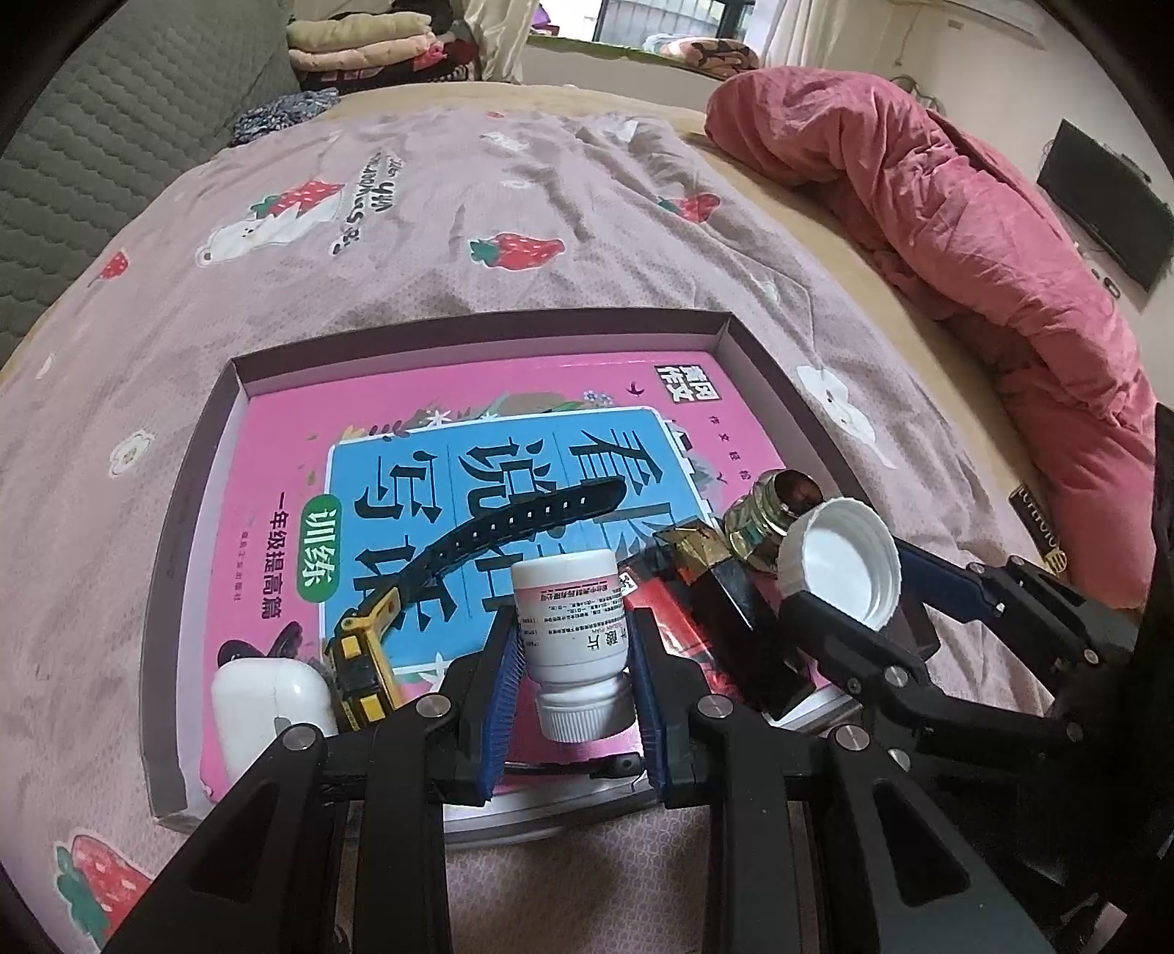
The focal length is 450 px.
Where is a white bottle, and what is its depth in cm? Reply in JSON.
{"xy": [572, 627], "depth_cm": 10.0}
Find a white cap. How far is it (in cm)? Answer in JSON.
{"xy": [837, 551], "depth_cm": 14.5}
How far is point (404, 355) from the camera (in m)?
0.221
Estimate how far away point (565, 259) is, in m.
0.303
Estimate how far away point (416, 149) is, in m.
0.403
